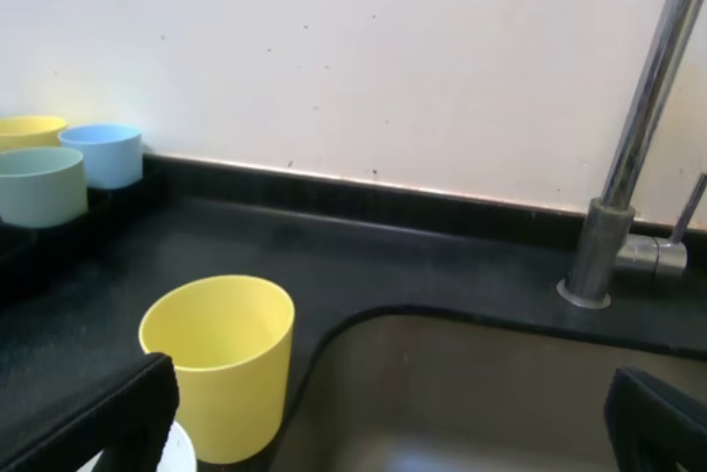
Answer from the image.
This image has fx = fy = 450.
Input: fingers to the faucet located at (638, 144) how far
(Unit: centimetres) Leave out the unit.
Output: 32.6
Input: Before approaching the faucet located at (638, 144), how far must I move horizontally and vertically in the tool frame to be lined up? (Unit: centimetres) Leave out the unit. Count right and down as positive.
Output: [18.4, 3.1]
